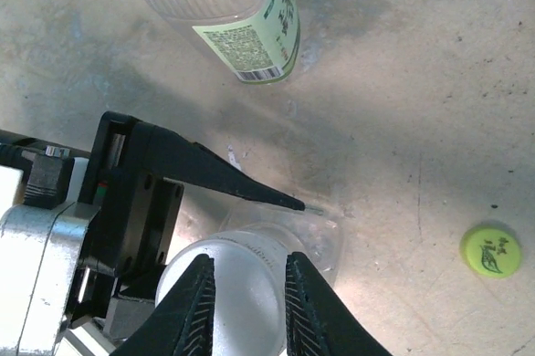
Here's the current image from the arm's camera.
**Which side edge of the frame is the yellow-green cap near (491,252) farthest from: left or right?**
left

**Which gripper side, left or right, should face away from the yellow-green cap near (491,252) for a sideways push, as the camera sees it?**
left

